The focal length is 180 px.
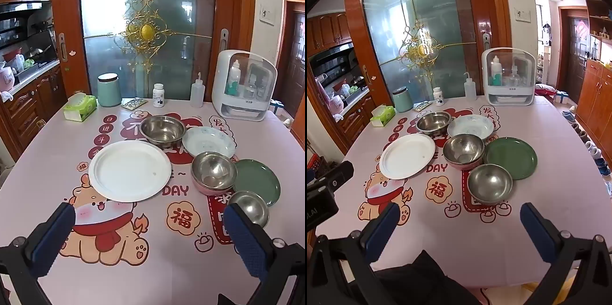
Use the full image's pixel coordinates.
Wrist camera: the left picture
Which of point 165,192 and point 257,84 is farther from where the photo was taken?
point 257,84

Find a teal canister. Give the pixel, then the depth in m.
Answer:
(109,89), 0.730 m

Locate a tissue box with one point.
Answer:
[80,108]

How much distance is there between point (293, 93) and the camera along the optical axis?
2210mm

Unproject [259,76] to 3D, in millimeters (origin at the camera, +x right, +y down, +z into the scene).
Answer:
(459, -325, 609)

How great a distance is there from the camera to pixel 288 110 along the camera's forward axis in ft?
7.930

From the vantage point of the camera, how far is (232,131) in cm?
65.5

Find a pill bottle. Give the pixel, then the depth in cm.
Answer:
(159, 95), 73.7 cm

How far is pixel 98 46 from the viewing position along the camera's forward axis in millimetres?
708

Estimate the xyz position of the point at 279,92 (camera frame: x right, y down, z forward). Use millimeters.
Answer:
(2466, -1158, 2634)

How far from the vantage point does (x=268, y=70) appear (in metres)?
0.572

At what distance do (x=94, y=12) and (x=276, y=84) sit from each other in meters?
3.352

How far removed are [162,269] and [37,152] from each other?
0.560 m

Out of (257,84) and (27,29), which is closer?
(257,84)

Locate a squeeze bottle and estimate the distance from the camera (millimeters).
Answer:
(197, 92), 739 millimeters

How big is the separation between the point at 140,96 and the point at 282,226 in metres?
0.836

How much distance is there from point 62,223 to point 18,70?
1.848 metres

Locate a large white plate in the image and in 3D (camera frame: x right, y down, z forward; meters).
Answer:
(130, 171), at (-0.063, 0.053, 0.496)

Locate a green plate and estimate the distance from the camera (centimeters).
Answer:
(258, 181), 45.8 centimeters

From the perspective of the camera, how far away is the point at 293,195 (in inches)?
16.46

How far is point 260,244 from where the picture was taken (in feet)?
0.213

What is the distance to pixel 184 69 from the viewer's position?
0.784 m

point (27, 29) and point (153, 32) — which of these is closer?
point (153, 32)
